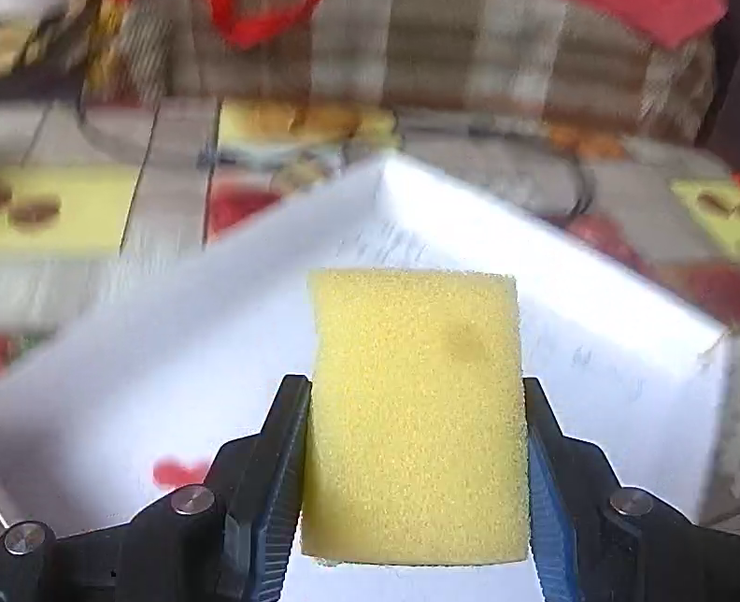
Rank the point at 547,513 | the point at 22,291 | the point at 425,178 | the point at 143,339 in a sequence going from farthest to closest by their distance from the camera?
the point at 425,178 > the point at 22,291 > the point at 143,339 > the point at 547,513

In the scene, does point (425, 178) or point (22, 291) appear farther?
point (425, 178)

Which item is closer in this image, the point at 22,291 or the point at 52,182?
the point at 22,291

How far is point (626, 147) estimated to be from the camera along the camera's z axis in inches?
21.36

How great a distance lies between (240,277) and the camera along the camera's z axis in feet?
0.968

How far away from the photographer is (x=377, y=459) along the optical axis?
9.8 centimetres

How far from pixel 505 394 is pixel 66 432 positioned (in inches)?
8.07

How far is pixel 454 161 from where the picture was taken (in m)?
0.471

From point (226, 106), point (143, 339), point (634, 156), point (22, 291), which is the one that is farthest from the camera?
point (634, 156)

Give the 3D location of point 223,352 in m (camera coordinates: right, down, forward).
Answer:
(-0.072, 0.026, 0.276)

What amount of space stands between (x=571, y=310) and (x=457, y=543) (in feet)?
0.862

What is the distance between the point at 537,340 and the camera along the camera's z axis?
0.313 m

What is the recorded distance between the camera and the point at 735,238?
17.37 inches

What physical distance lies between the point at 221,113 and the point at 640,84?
473 mm

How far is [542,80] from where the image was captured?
602mm

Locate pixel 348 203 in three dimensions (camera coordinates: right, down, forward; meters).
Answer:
(-0.014, -0.059, 0.349)

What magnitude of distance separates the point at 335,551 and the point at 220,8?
0.533m

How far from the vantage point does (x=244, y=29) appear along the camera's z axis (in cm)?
51.8

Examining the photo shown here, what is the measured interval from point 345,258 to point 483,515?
0.256 meters

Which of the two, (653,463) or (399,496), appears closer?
(399,496)

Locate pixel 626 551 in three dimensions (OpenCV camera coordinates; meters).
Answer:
(0.035, 0.036, 0.070)

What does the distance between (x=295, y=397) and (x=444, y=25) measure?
559 millimetres

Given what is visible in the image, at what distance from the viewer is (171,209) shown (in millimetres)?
365
